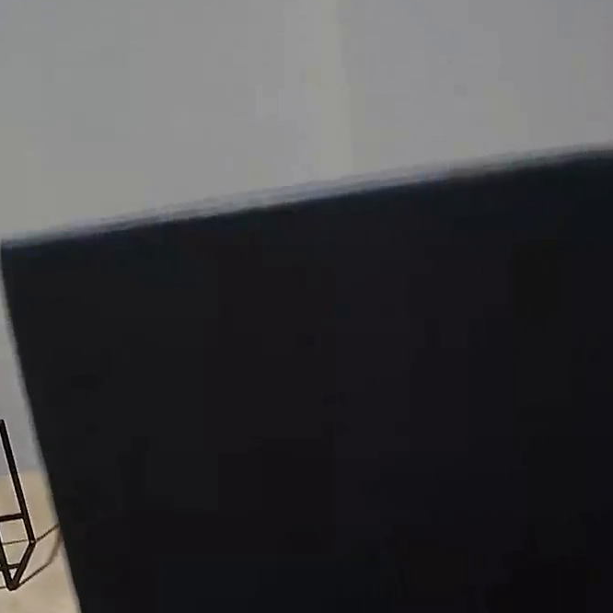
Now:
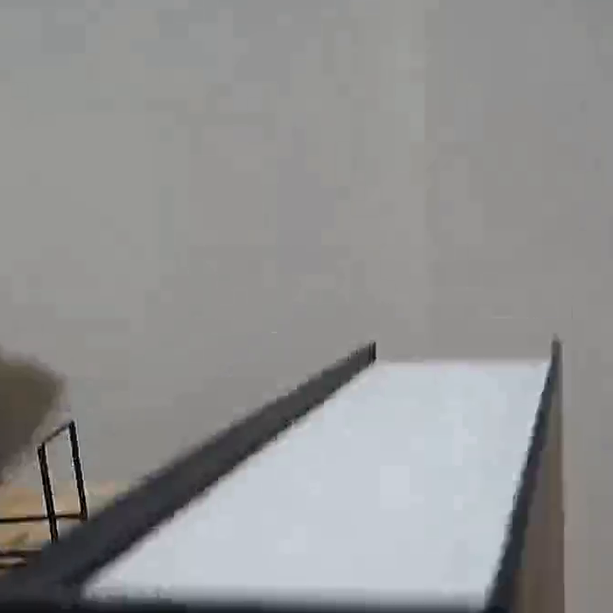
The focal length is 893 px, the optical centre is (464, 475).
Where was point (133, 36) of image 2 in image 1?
out of view
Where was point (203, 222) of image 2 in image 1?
[113, 186]
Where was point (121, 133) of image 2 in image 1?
[18, 98]
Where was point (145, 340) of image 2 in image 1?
hidden
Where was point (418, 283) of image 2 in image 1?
hidden
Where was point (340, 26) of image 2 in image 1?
out of view
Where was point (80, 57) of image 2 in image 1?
out of view
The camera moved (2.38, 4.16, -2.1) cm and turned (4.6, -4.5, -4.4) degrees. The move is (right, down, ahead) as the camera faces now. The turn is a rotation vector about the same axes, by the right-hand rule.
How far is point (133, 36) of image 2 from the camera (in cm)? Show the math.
In image 1: out of view, so can't triangulate
Depth by eye ≈ 134.1 cm
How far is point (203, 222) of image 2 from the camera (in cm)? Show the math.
In image 1: (113, 186)
Lens distortion: too large to triangulate
Depth by eye ≈ 141.7 cm
